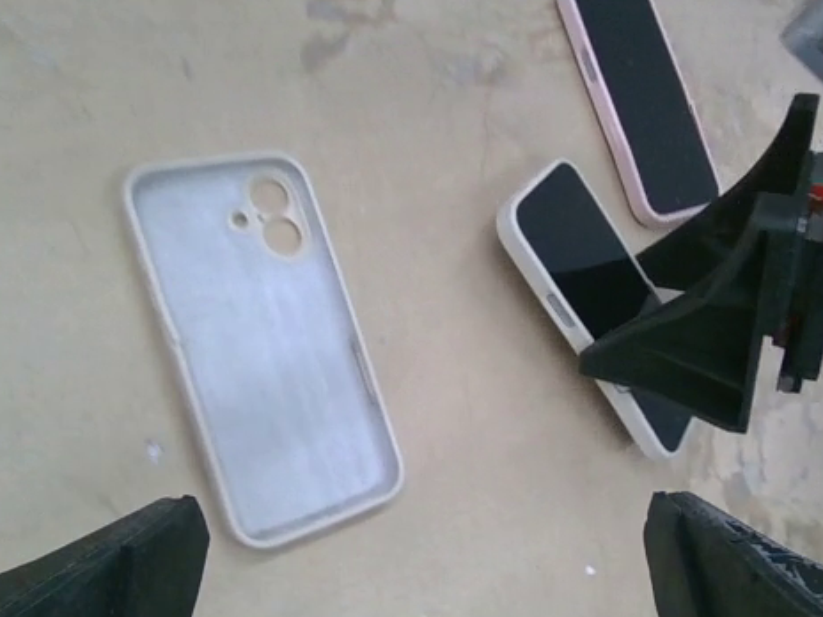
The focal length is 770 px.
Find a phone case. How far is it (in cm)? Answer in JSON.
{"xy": [254, 304], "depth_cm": 30.6}
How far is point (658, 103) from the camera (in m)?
0.451
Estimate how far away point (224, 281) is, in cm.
30.1
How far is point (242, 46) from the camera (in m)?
0.324
